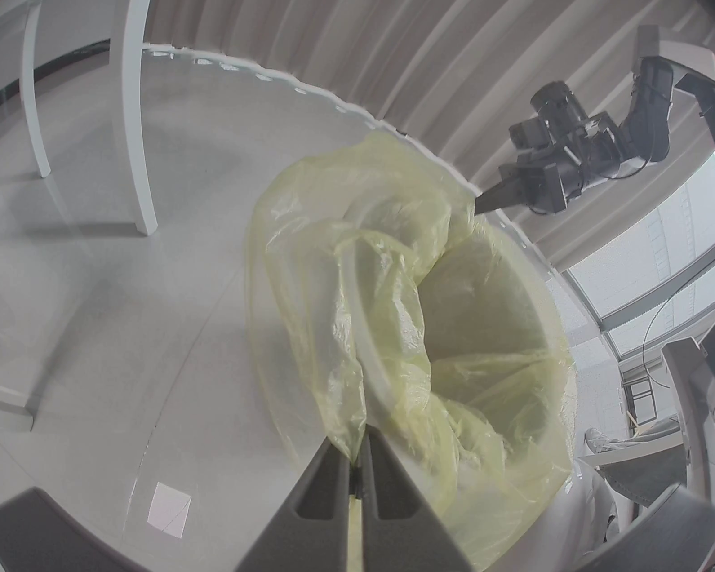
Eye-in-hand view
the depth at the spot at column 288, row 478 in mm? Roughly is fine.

221

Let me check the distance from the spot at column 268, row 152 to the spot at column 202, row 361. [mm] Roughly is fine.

519

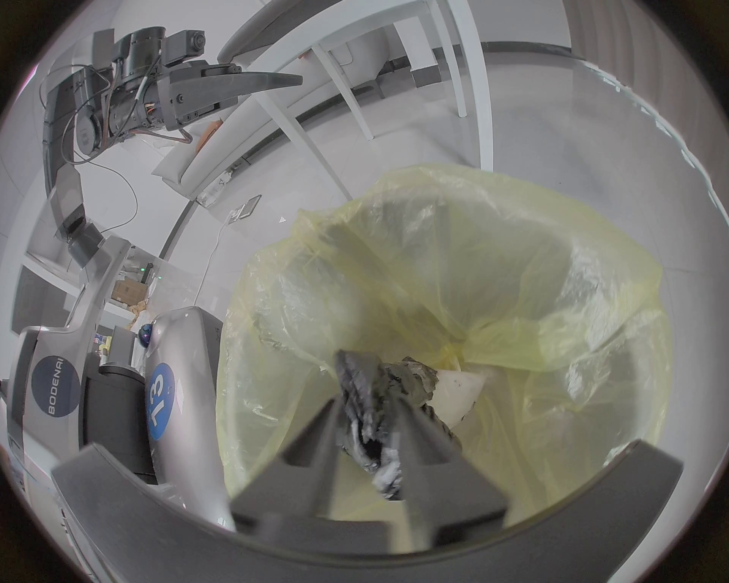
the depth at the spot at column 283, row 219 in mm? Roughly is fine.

648

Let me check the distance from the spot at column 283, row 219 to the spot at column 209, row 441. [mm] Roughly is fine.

673

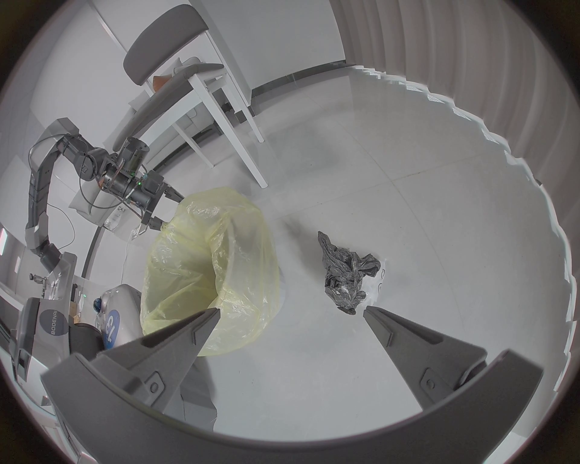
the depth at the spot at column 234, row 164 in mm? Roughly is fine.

748

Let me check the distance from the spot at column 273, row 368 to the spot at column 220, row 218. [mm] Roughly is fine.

358

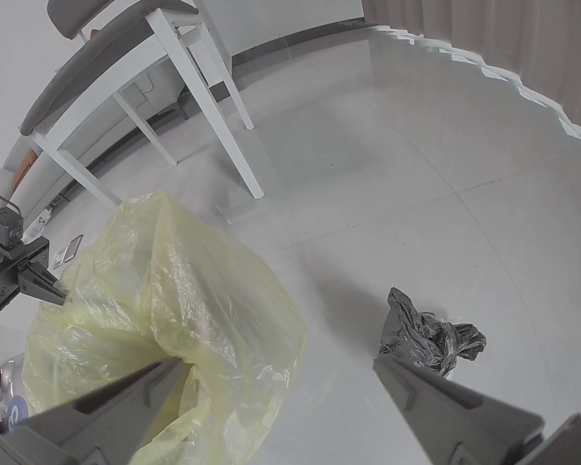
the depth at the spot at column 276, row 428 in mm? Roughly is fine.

250

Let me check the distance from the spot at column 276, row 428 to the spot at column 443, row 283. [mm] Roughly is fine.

343

